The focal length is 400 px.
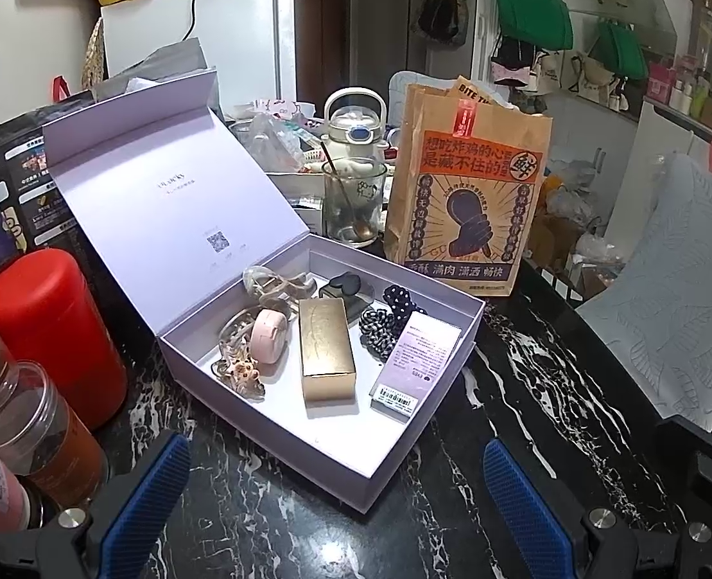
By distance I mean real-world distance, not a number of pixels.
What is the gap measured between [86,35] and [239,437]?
46.05 inches

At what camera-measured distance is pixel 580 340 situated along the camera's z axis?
425 millimetres

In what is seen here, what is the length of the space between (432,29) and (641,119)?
123.4 cm

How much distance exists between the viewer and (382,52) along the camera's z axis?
3021 mm

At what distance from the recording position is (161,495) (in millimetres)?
84

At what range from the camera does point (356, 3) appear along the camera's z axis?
9.993 feet

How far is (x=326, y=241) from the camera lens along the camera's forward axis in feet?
1.499

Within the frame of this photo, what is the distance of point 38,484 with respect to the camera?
186 mm

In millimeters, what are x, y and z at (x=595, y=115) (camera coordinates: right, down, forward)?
(1401, -1043, 1835)

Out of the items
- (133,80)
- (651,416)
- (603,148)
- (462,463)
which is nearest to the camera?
(462,463)

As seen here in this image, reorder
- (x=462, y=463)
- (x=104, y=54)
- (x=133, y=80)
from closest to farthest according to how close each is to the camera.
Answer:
(x=462, y=463) → (x=133, y=80) → (x=104, y=54)

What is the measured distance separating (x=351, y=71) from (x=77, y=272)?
12.777ft

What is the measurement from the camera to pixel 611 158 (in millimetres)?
1813

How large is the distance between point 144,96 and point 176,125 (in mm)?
64

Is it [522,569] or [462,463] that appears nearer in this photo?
[522,569]

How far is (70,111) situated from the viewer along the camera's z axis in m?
0.314

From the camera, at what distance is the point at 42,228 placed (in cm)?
30.7

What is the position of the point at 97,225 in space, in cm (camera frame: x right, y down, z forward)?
(-24.4, -6.7, 31.4)

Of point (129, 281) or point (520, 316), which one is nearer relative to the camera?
point (129, 281)

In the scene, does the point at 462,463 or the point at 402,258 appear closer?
the point at 462,463

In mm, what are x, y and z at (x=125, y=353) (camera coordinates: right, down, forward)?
(-252, 66, 375)

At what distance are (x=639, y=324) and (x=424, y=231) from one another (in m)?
0.677

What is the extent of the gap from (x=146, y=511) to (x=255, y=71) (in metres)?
1.085
